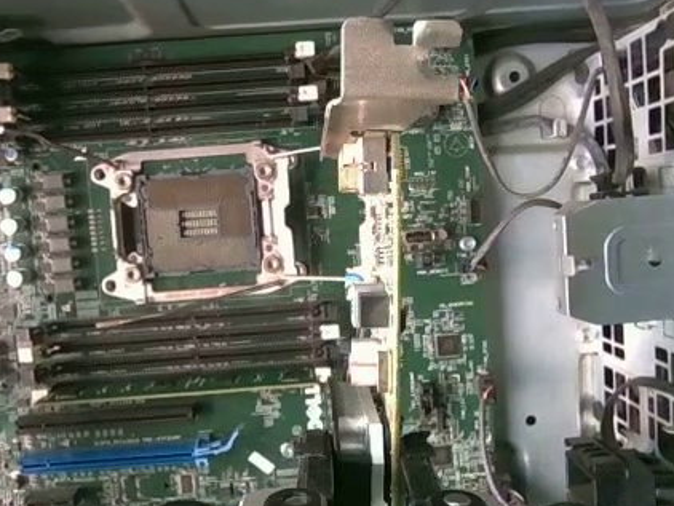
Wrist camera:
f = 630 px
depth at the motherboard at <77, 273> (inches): 12.4
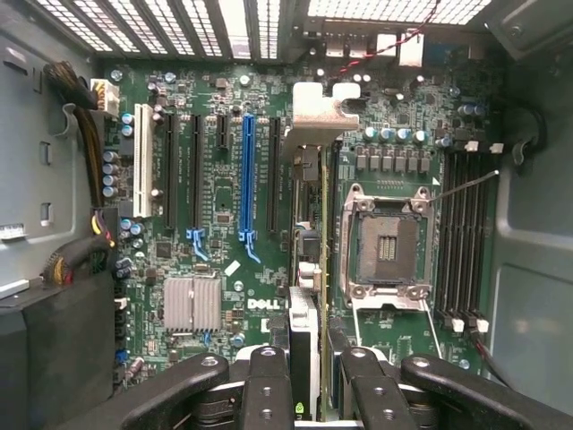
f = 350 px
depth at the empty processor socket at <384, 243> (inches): 11.4
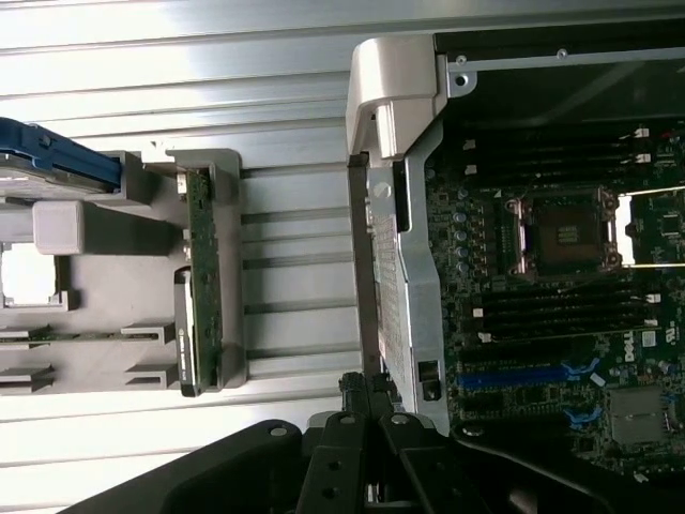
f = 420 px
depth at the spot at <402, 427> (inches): 4.2
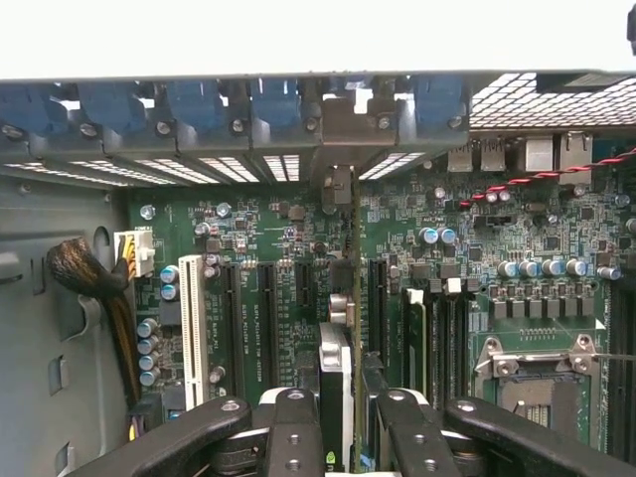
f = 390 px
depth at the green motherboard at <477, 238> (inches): 8.8
